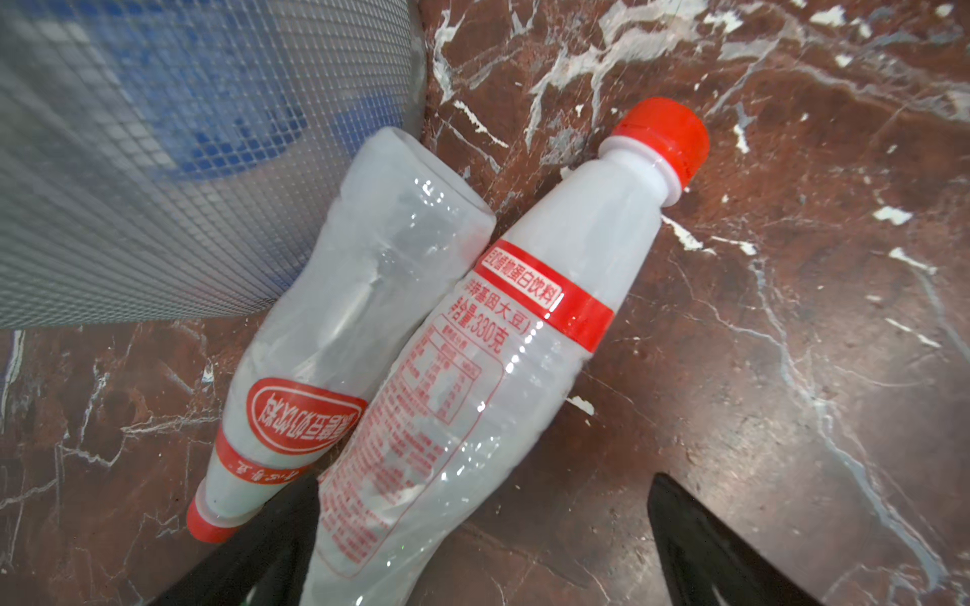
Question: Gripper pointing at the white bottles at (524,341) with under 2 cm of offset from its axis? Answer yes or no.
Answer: No

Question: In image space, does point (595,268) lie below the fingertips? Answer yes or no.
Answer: No

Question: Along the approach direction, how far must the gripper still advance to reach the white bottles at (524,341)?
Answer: 20 mm

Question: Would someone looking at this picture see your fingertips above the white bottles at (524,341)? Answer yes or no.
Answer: No

